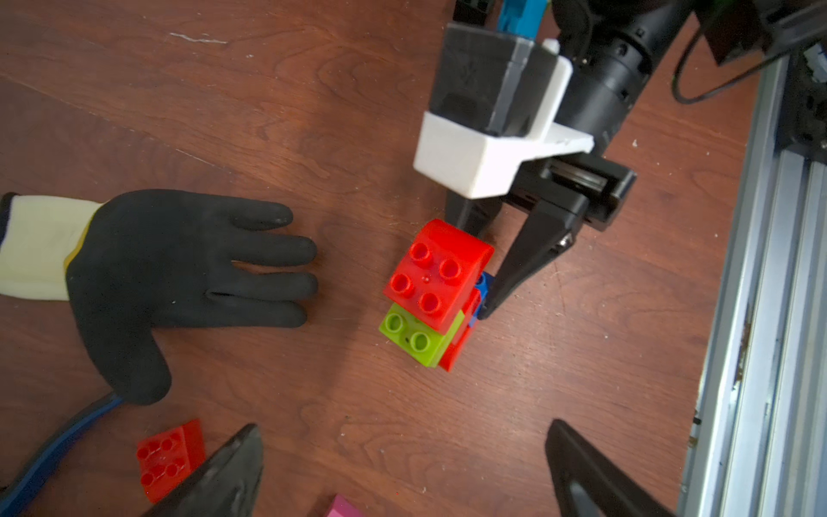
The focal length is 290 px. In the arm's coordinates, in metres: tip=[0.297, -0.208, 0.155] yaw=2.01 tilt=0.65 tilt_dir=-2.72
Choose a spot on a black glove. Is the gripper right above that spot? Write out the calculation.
Black glove: pixel (178, 277)
Going straight down, the gripper lands at: (406, 363)
Offset right in the image ≈ -0.170 m
Offset up in the image ≈ 0.062 m
Image right, in the arm's axes = (cos(yaw), sin(yaw)) = (cos(2.01), sin(2.01)) = (-0.425, 0.905)
Image up, in the arm's axes = (-sin(yaw), cos(yaw)) = (-0.905, -0.425)
Move = offset right × image right + offset up × image up = -0.170 × (-0.425, 0.905) + 0.062 × (-0.905, -0.425) = (0.016, -0.180) m
Target = tip + move = (0.297, -0.208) + (0.016, -0.180) = (0.313, -0.388) m
Length of the move = √(0.016² + (-0.180)²) = 0.181 m
Lined up (within 0.02 m)? 0.181 ≥ 0.02, so no
